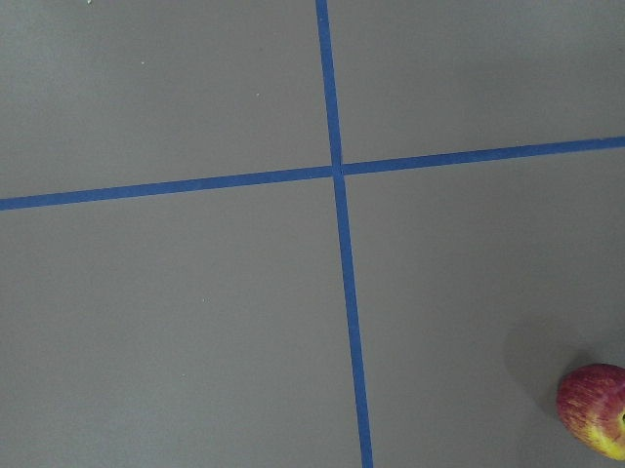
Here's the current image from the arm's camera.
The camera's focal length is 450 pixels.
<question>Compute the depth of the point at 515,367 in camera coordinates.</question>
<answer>40.2 cm</answer>
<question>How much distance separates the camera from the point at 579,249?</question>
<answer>40.3 cm</answer>
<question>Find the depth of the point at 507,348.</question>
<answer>40.1 cm</answer>
